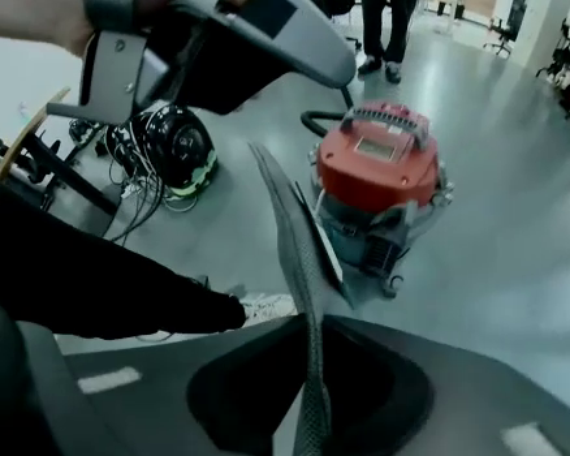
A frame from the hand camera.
closest between the spot at (376, 116) and the spot at (461, 219): spot at (376, 116)
range to the vacuum cleaner near (379, 167) (centimeters): 26.7
the spot at (475, 149) camera distance (centimeters): 64.9
the spot at (246, 232) depth from viewpoint (centimeters): 71.8
farthest of the spot at (437, 323) and the spot at (186, 256): spot at (186, 256)
